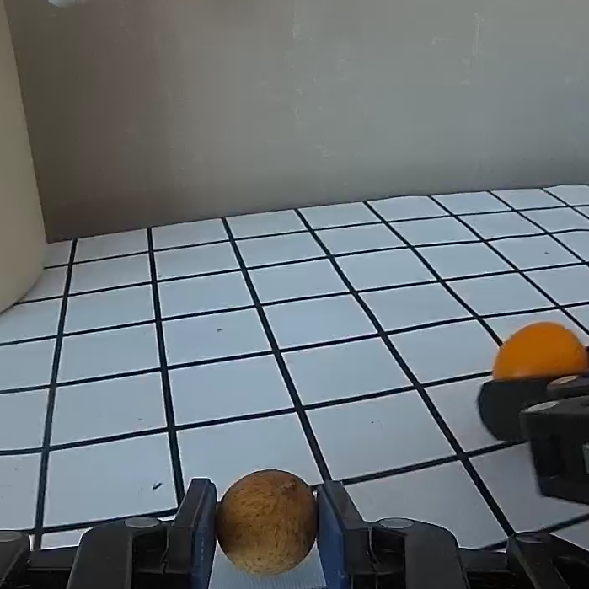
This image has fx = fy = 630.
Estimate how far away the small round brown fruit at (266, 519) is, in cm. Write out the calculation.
Real size ≈ 2.4 cm
Opposite edges: (266, 470), (266, 575)
Size in the image = 575 - 470 = 105 px
Depth = focal length × real size / size in the image = 630 × 2.4 / 105 = 14.4 cm
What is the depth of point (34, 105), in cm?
36.0
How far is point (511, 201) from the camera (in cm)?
40.4
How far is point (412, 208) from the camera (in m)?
0.395
